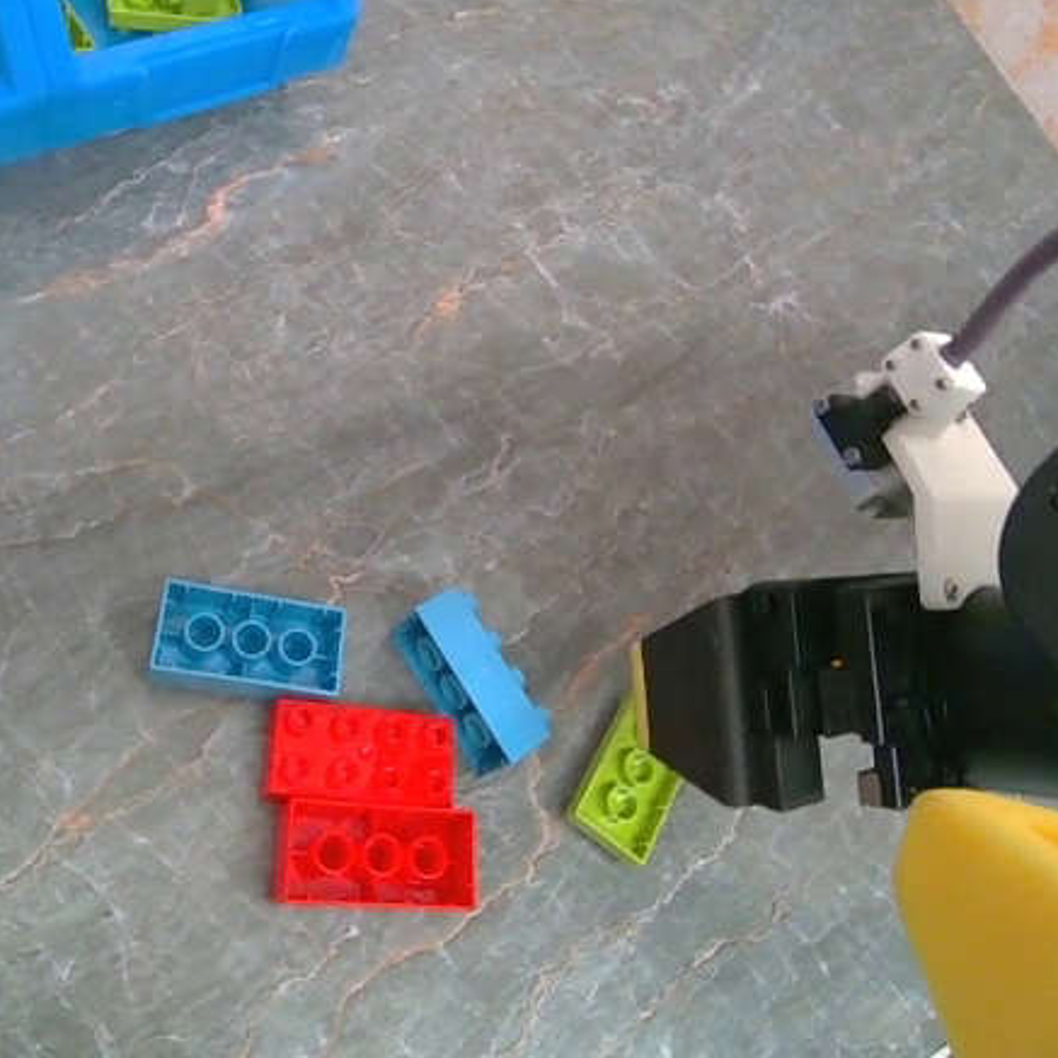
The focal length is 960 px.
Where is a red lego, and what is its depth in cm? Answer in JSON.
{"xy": [345, 853], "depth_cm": 30.4}
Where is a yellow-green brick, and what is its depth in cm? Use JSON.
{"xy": [625, 792], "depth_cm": 35.8}
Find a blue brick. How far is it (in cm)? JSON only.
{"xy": [453, 657], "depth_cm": 34.2}
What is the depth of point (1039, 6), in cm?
75.0
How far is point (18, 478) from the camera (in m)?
0.344
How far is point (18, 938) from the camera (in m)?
0.283
